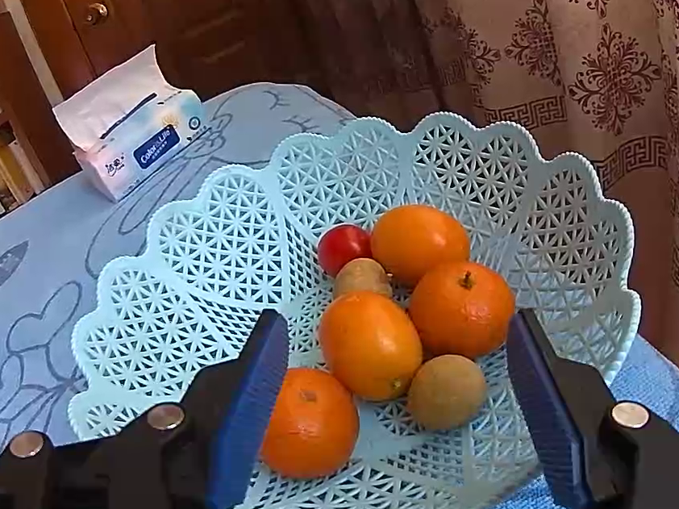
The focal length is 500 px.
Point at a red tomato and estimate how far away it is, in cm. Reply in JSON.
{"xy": [342, 244], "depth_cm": 23.0}
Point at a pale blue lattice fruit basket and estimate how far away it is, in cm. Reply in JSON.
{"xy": [230, 252], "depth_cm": 24.4}
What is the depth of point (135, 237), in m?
0.336
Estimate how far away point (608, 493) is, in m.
0.061
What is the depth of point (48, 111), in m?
1.170
